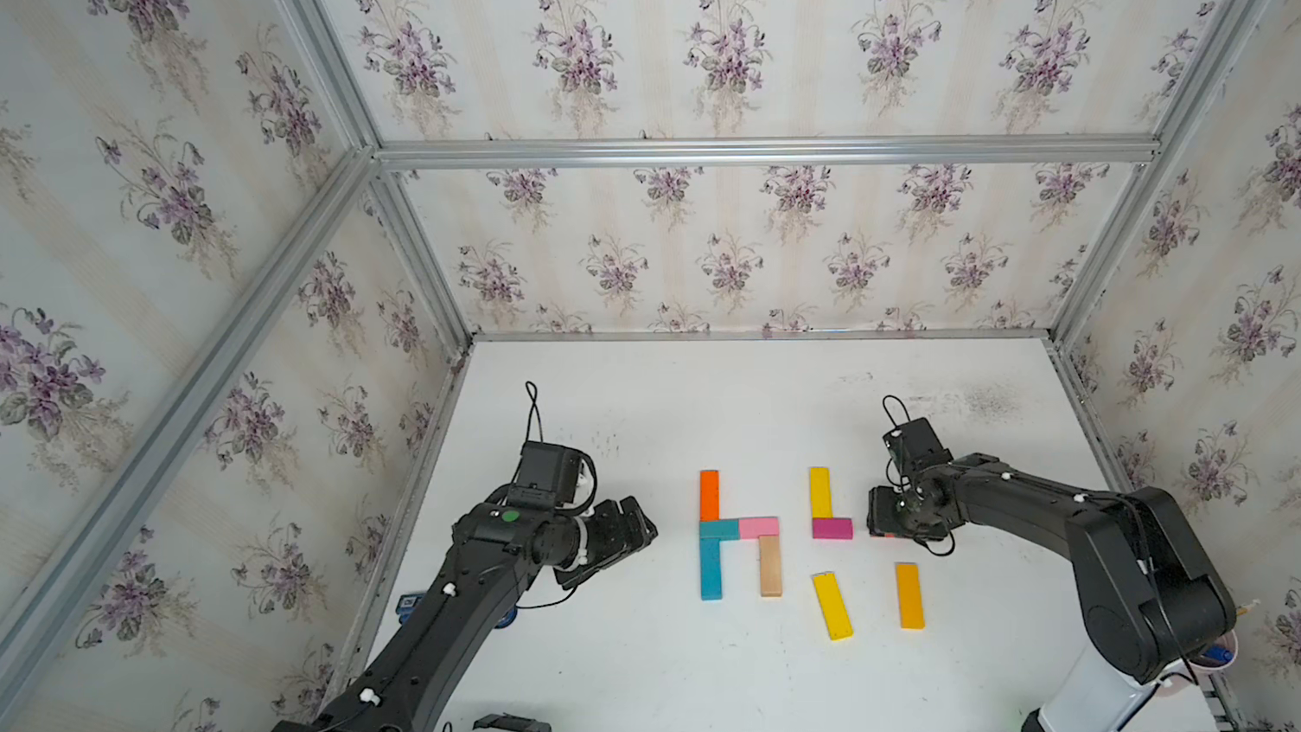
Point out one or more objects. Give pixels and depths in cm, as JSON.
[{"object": "yellow long wooden block", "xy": [838, 626], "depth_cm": 87.4}, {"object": "magenta wooden block", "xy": [821, 528], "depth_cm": 96.1}, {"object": "natural beige wooden block", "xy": [770, 549], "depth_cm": 93.9}, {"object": "orange wooden block", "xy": [710, 479], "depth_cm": 101.3}, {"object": "yellow short wooden block", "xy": [821, 483], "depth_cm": 101.2}, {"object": "amber long wooden block", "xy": [912, 604], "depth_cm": 88.9}]
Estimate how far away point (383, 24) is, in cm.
83.6
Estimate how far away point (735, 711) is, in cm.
81.0
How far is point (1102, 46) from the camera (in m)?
0.88
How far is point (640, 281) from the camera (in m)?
1.18
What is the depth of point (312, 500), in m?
0.86
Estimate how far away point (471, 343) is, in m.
1.24
